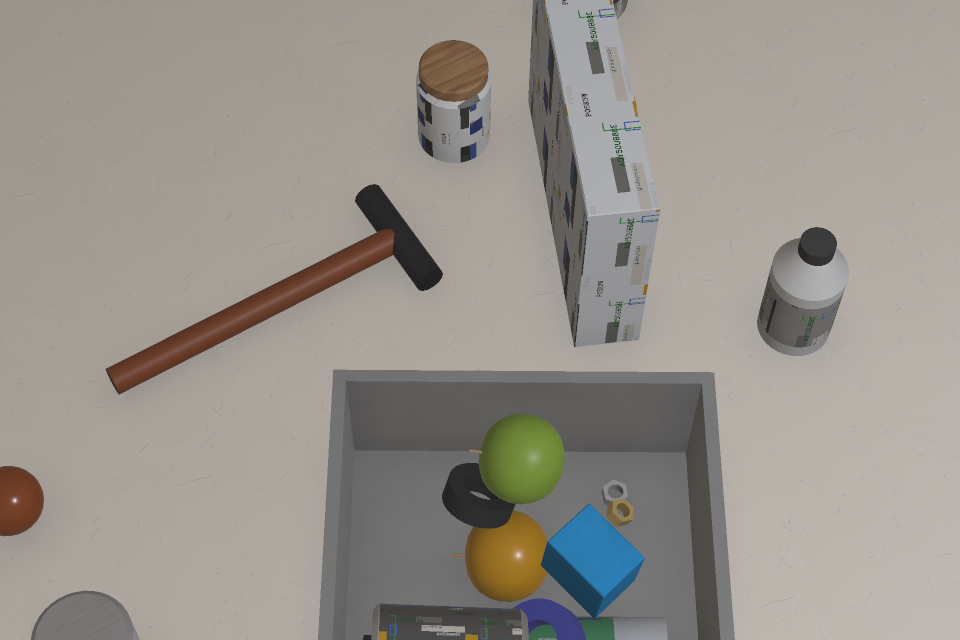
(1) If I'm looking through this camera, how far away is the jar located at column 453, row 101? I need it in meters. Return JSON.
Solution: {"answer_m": 1.54}
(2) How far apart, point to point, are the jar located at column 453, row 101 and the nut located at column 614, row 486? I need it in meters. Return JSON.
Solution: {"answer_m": 0.37}
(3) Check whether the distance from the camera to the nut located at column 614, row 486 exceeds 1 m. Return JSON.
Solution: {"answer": true}
